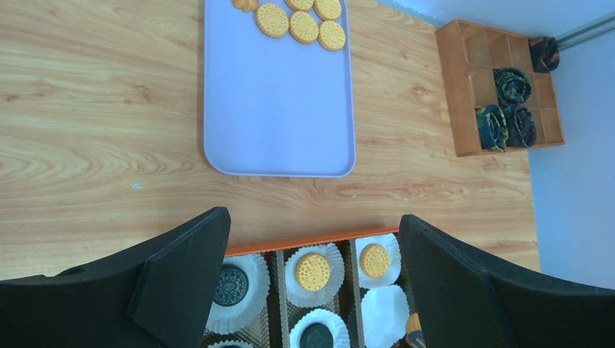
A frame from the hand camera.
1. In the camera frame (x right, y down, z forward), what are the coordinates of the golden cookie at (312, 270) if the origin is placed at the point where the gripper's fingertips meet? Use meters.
0.000, 0.103, 0.263
